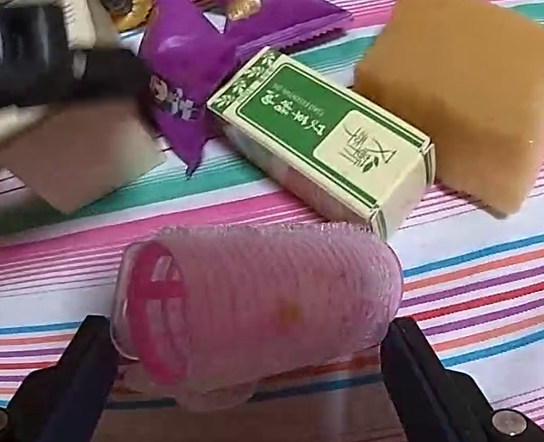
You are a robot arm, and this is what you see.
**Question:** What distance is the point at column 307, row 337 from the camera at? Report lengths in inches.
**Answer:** Approximately 3.9 inches.

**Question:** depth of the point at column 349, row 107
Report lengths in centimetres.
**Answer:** Approximately 14.5 centimetres.

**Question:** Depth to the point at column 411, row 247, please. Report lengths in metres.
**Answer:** Approximately 0.153 metres.

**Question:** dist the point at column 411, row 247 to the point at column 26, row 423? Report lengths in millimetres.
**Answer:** Approximately 122 millimetres.

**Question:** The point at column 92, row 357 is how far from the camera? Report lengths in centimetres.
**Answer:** Approximately 9.5 centimetres.

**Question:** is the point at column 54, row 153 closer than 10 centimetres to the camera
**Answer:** Nope.

